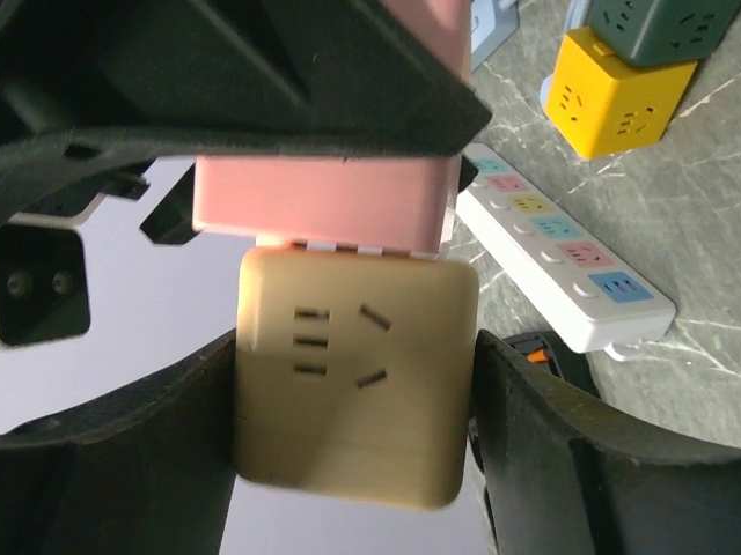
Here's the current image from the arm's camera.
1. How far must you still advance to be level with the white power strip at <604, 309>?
About 11.3 cm along the axis.
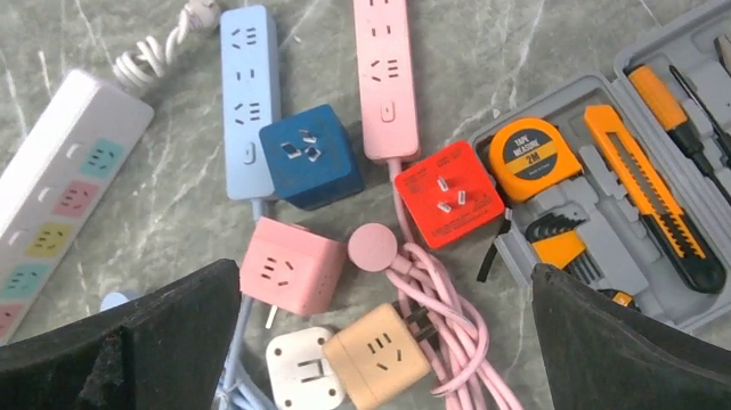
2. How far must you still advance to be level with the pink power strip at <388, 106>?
About 23.8 cm along the axis.
